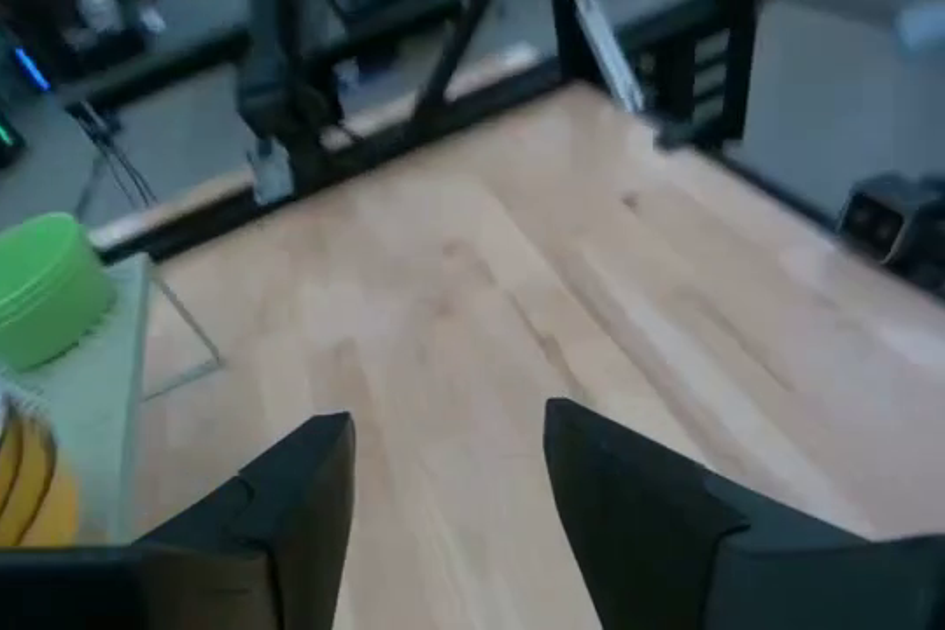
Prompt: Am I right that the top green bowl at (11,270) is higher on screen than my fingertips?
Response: yes

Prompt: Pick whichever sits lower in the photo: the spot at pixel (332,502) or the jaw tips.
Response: the spot at pixel (332,502)

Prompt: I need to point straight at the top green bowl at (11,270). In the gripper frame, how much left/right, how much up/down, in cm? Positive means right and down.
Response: [-30.2, 5.5]

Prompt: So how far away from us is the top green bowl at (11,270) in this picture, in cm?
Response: 43.0

